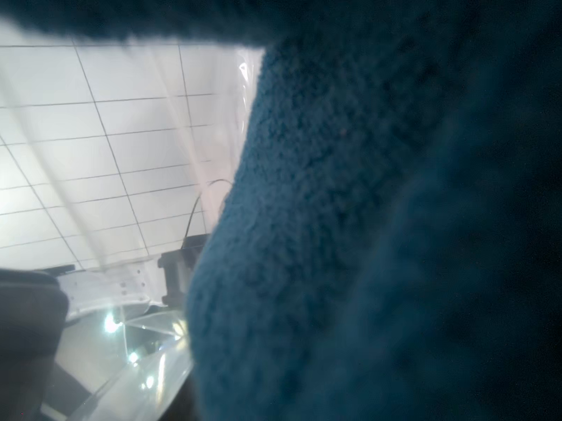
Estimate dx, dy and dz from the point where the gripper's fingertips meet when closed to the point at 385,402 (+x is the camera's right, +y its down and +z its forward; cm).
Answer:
(2.8, -1.7, -4.8)

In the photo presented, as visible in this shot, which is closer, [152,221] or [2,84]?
[2,84]

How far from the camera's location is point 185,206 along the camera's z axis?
63.1cm

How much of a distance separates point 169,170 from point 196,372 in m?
0.575

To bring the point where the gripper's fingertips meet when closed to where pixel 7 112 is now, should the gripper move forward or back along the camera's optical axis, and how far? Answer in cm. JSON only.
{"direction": "forward", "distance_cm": 28.5}

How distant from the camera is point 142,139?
49.8 centimetres

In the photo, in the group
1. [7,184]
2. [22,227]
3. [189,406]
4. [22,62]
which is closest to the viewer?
[189,406]

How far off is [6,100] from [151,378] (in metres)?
0.504

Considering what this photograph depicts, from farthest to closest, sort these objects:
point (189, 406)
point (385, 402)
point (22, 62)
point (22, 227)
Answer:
point (22, 227) → point (22, 62) → point (189, 406) → point (385, 402)

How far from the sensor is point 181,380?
8.0 centimetres

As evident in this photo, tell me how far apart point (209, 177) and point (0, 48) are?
40.9cm

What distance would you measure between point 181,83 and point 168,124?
87 mm

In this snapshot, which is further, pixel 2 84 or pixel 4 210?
pixel 4 210

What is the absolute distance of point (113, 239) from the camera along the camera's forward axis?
600 mm

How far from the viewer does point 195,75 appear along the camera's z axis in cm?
46.8

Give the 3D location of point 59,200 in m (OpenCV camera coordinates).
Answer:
(-0.506, -0.022, 0.492)

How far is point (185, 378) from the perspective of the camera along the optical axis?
79 millimetres

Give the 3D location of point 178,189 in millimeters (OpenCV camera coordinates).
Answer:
(-270, -51, 597)

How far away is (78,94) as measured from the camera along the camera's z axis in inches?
16.14

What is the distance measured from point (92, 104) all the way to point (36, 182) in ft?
0.681

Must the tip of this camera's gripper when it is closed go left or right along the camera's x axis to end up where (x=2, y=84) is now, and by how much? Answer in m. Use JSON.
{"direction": "left", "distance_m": 0.467}

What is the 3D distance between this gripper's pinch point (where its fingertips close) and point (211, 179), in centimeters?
56.4

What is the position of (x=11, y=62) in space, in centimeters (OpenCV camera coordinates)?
(-44.8, -23.0, 35.0)

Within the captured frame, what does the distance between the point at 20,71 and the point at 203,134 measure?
32.1 centimetres

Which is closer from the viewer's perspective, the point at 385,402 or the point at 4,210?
the point at 385,402

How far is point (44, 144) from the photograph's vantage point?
0.428m

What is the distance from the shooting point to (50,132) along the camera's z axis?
42.1 cm
